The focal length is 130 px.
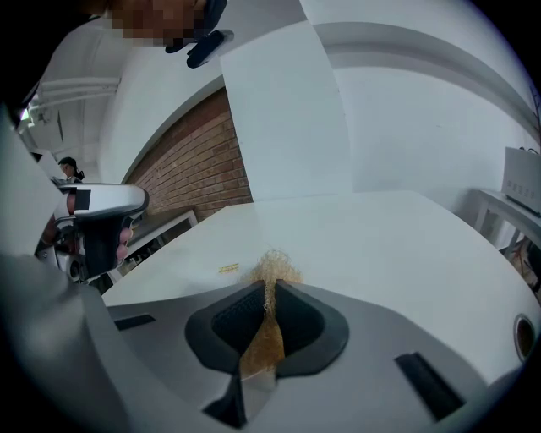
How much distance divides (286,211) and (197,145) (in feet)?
2.61

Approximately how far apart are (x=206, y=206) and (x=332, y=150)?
0.91 meters

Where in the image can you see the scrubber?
(268,271)

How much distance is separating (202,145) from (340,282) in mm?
960

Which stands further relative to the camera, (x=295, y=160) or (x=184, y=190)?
(x=184, y=190)

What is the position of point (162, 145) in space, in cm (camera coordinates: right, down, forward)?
(-94.2, -62.1, 83.0)

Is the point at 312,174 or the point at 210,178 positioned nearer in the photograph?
the point at 312,174

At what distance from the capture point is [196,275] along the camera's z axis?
0.19m

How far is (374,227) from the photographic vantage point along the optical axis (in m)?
0.21

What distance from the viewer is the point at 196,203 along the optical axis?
0.96 metres

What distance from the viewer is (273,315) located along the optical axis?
0.321ft

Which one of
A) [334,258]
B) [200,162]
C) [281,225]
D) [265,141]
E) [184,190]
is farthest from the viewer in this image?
[184,190]

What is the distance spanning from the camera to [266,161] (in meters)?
0.46

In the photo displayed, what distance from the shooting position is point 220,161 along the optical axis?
0.72 m

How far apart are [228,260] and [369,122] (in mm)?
543

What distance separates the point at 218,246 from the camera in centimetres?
27.0

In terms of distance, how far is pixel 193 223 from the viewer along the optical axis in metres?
0.99

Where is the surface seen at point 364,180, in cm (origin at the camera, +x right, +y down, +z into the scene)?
(31.4, -12.3, 36.5)
